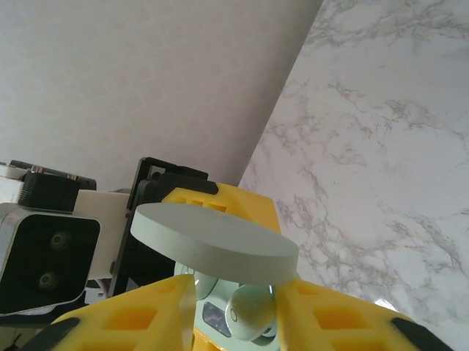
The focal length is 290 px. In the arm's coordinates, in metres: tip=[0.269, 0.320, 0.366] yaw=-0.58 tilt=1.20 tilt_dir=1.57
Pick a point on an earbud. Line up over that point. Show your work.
Earbud: at (250, 312)
Where the gripper would land: (257, 288)
Gap right in the image ≈ -0.002 m
Gap up in the image ≈ -0.007 m
Image right, in the arm's axes = (cos(yaw), sin(yaw)) = (cos(-0.58), sin(-0.58)) = (0.836, -0.548)
Image up, in the arm's axes = (-sin(yaw), cos(yaw)) = (0.548, 0.836)
Move = gap right * image right + gap up * image up = -0.002 * (0.836, -0.548) + (-0.007) * (0.548, 0.836) = (-0.006, -0.005) m
Goal = tip + move = (0.269, 0.320) + (-0.006, -0.005) = (0.263, 0.315) m
Length of the move = sqrt((-0.006)^2 + (-0.005)^2) = 0.008 m
Lined up to begin with (within 0.02 m)? 0.008 < 0.02, so yes
